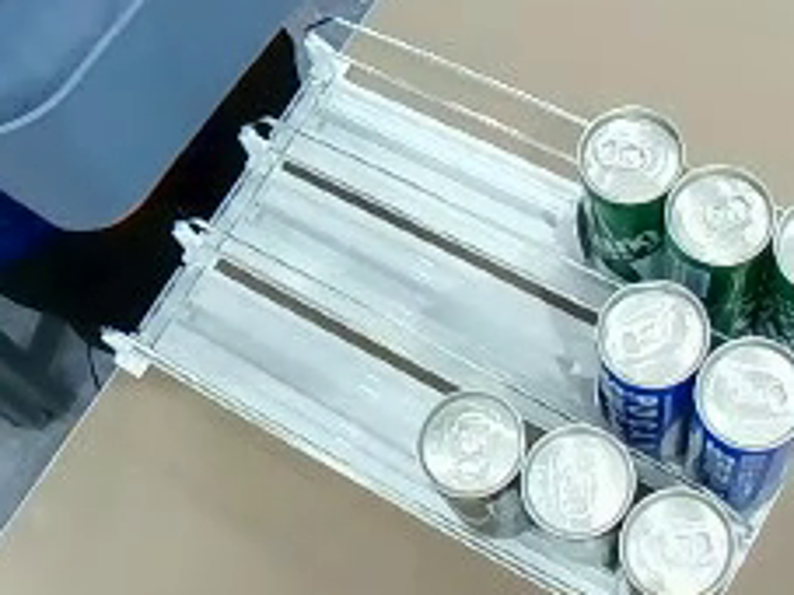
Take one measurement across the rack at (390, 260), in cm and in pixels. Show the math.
Physical size ~ 25.8 cm
Opposite edges: (370, 487), (568, 112)
Apparent size = sqrt((568 - 370)**2 + (487 - 112)**2) = 424 px
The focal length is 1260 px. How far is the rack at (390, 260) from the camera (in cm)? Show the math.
Depth = focal length * physical size / apparent size = 1260 * 25.8 / 424 = 76.7 cm
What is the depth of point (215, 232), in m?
0.787
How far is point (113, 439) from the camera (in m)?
0.761
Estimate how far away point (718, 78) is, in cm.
73.1
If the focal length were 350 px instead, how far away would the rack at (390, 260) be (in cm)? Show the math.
Depth = focal length * physical size / apparent size = 350 * 25.8 / 424 = 21.3 cm
